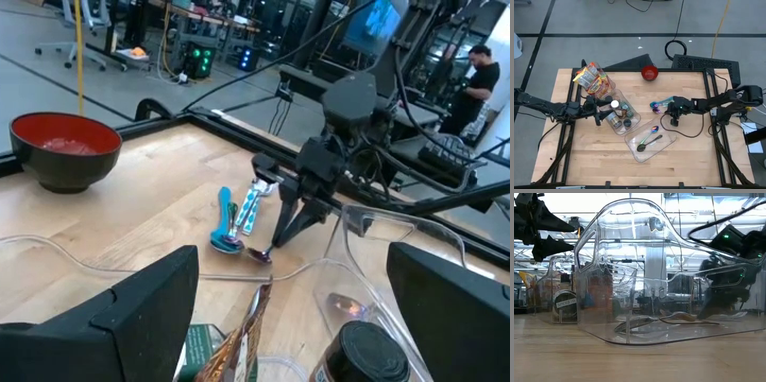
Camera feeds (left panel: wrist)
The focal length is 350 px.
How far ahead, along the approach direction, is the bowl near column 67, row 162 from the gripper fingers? Something like 24.8 centimetres.
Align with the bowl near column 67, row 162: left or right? Pretty sure it's left.
